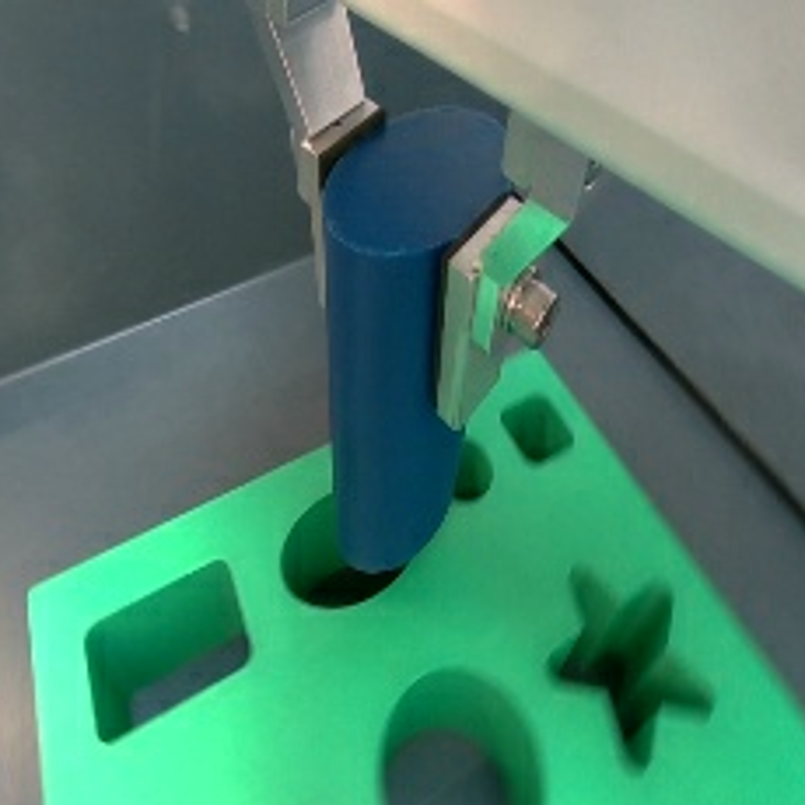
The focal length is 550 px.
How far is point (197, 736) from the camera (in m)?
0.17
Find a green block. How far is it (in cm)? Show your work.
Pixel: (642, 743)
Edge pixels: (33, 626), (736, 626)
Apparent size = 736 - 33 = 703 px
True size ≈ 25.2 cm
Distance = focal length · true size / apparent size = 550 · 25.2 / 703 = 19.7 cm
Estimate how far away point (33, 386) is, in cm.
31.0
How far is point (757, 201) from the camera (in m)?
0.06
